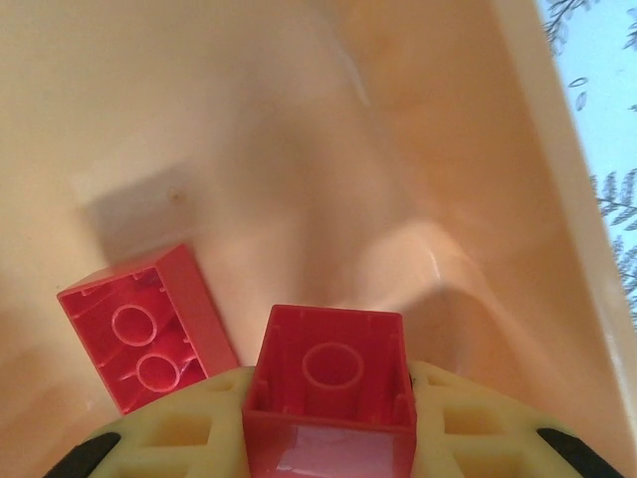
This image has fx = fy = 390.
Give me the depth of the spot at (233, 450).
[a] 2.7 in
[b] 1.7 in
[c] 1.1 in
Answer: a
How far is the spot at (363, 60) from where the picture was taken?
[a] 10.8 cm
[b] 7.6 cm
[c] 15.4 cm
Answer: a
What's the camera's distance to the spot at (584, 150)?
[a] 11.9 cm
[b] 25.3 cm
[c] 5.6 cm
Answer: a
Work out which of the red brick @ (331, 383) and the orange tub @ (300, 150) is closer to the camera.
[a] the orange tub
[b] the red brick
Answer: b
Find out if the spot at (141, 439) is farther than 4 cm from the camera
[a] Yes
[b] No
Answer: a
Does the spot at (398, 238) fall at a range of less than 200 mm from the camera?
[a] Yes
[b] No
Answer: a
